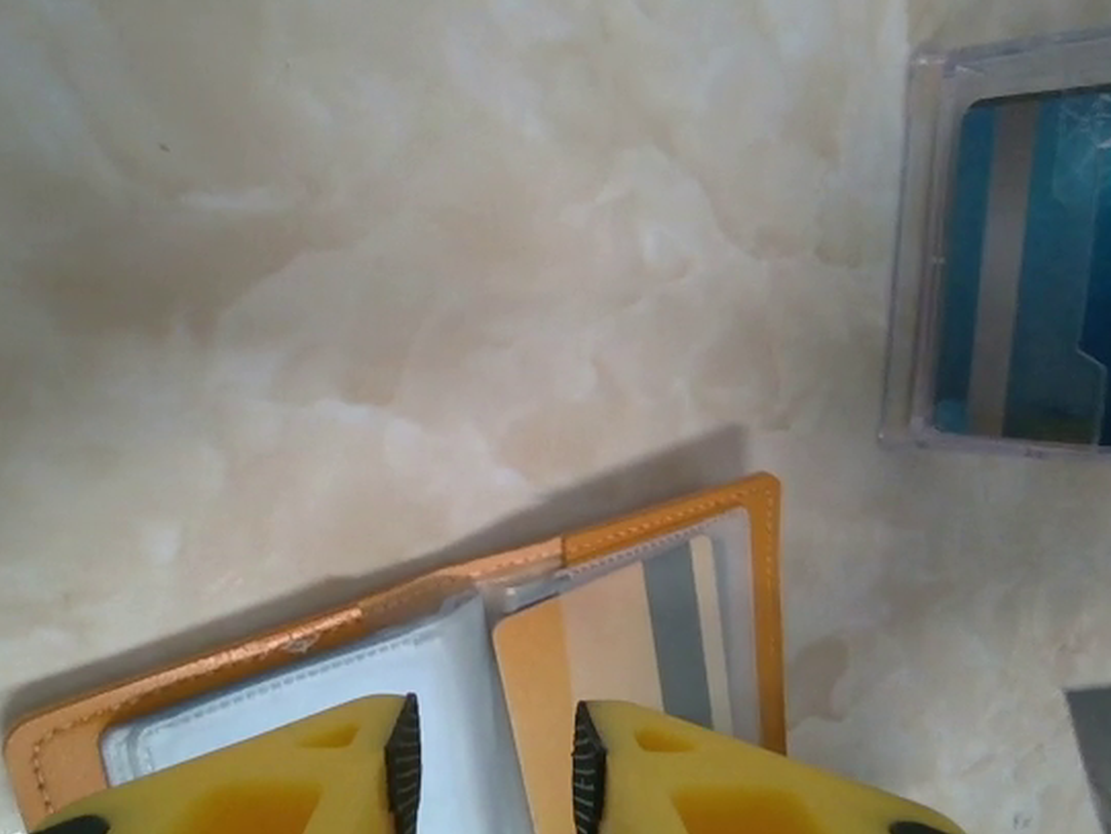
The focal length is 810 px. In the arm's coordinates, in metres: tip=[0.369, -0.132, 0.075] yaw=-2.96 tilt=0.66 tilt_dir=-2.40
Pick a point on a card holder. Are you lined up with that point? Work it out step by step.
Card holder: pixel (762, 623)
Where the gripper would land, going straight down: (311, 597)
Error right in the image ~ 0.108 m
Error up in the image ~ -0.022 m
Image right, in the arm's axes = (cos(yaw), sin(yaw)) = (cos(-2.96), sin(-2.96)) = (-0.984, -0.181)
Image up, in the arm's axes = (-sin(yaw), cos(yaw)) = (0.181, -0.984)
Move = error right * image right + error up * image up = 0.108 * (-0.984, -0.181) + (-0.022) * (0.181, -0.984) = (-0.110, 0.002) m
Target = tip + move = (0.369, -0.132) + (-0.110, 0.002) = (0.259, -0.130) m
Length of the move = sqrt((-0.110)**2 + 0.002**2) = 0.110 m
Lined up (within 0.02 m)? 0.110 >= 0.02, so no
